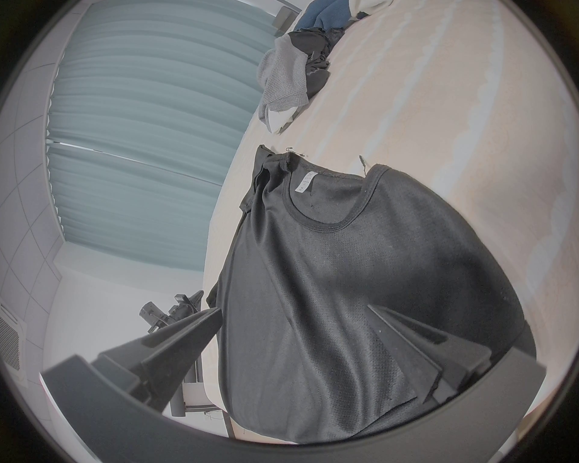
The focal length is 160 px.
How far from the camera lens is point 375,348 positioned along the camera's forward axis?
80mm

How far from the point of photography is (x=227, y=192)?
81.8 centimetres

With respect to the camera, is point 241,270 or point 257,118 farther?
point 257,118

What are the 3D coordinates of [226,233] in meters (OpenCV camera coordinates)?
(-0.233, 0.007, 0.555)

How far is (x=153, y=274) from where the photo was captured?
6.150 ft

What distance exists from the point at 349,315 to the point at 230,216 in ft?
1.755

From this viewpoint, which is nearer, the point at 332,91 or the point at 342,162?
the point at 342,162

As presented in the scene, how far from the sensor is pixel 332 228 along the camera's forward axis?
143 mm

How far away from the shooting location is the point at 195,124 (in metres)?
1.082

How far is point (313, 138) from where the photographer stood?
0.206 meters

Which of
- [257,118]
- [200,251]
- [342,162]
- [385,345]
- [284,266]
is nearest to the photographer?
[385,345]

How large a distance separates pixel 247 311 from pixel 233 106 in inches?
60.45

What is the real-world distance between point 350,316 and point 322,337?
0.035 metres

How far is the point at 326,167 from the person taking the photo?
17.1cm

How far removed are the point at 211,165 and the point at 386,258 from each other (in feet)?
5.491

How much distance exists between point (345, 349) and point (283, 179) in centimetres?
23.1

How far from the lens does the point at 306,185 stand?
18.8 centimetres

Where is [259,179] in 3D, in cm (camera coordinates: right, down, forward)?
(-5.8, -10.1, 29.5)

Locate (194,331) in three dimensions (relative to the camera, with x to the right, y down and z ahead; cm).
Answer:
(-4.6, 4.8, 6.1)

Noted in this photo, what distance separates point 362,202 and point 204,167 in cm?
166.0

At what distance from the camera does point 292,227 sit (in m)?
0.196

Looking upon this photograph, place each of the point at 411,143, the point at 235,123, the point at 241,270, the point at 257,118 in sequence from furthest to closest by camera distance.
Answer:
the point at 235,123
the point at 257,118
the point at 241,270
the point at 411,143

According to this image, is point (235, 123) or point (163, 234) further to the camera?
point (163, 234)
